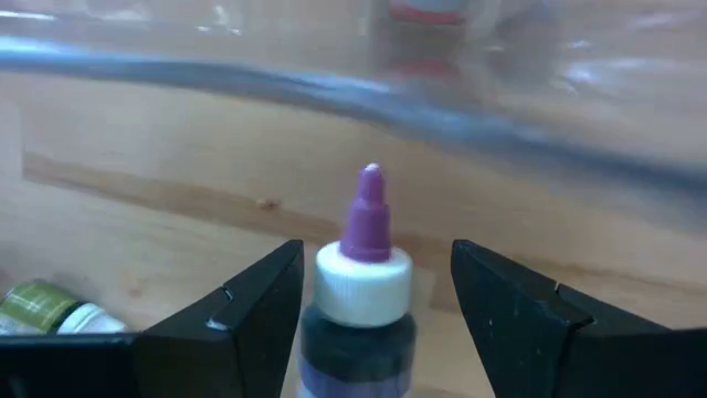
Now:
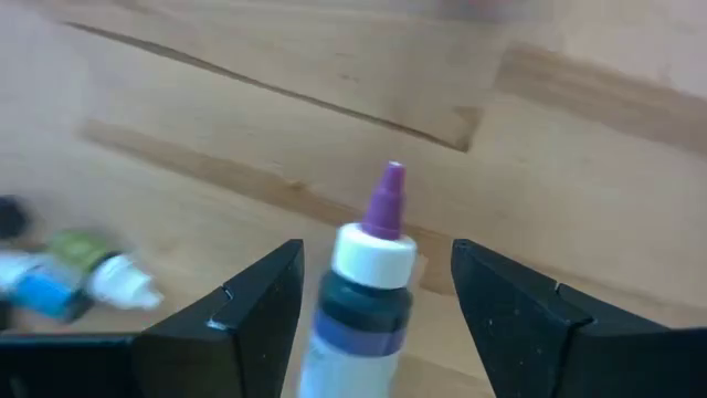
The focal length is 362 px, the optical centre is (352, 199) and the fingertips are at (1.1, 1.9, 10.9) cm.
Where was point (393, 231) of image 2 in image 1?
[382, 251]
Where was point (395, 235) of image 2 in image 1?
[385, 255]
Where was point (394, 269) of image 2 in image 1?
[388, 298]
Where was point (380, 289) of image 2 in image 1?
[373, 327]
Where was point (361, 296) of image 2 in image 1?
[352, 339]
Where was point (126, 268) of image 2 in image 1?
[94, 318]
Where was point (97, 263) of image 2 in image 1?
[61, 318]
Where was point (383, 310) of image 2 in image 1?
[380, 354]
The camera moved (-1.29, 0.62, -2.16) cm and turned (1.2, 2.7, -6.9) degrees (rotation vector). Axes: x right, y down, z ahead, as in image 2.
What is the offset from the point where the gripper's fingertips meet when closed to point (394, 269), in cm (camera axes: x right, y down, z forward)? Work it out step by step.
Same point in image 1: (388, 298)
Lens distortion: small
With the camera's turn undone = (388, 298) rotated by (-1.2, -2.7, 6.9) degrees = (358, 308)
Parallax in y = 308 − 269 = 39 px
Pixels from centre = 308 − 199 = 109 px
Depth = (focal length × move down − pixels from centre × move ahead) ÷ parallax = (362 × 0.62 − 109 × (-2.16)) ÷ 39 = (224.44 − (-235.44)) ÷ 39 = 459.88 ÷ 39 = 11.8 cm
Right of the camera = (x − centre x) × depth ÷ focal length = (394 − 352) × 11.8 ÷ 362 = 1.4 cm
Down from the camera = (y − centre y) × depth ÷ focal length = (269 − 199) × 11.8 ÷ 362 = 2.3 cm
Offset = (right, down, depth) − fingertips = (1.4, 2.3, 11.8) − (1.1, 1.9, 10.9) = (0.3, 0.4, 0.9) cm
Would the fingertips close on that exact spot? maybe
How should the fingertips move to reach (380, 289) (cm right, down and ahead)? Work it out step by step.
Same point in image 1: (373, 327)
Lens distortion: small
With the camera's turn undone = (373, 327) rotated by (-1.2, -2.7, 6.9) degrees = (340, 336)
Parallax in y = 336 − 289 = 47 px
Pixels from centre = 336 − 199 = 137 px
Depth = (focal length × move down − pixels from centre × move ahead) ÷ parallax = (362 × 0.62 − 137 × (-2.16)) ÷ 47 = (224.44 − (-295.92)) ÷ 47 = 520.36 ÷ 47 = 11.1 cm
Right of the camera = (x − centre x) × depth ÷ focal length = (380 − 352) × 11.1 ÷ 362 = 0.9 cm
Down from the camera = (y − centre y) × depth ÷ focal length = (289 − 199) × 11.1 ÷ 362 = 2.8 cm
Offset = (right, down, depth) − fingertips = (0.9, 2.8, 11.1) − (1.1, 1.9, 10.9) = (-0.2, 0.9, 0.2) cm
Would the fingertips close on that exact spot? yes
